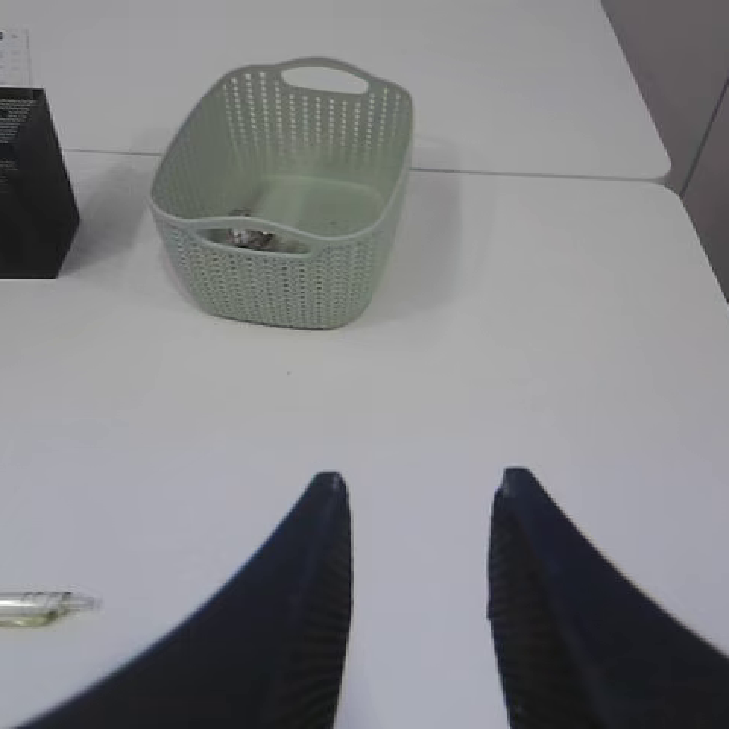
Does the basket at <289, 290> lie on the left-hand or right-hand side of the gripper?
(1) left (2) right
1
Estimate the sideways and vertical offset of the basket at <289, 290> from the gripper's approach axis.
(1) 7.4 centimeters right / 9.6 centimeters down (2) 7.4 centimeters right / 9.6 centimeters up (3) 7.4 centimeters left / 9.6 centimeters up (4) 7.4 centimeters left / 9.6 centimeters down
4
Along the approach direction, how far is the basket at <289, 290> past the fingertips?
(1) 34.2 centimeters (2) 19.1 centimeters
1
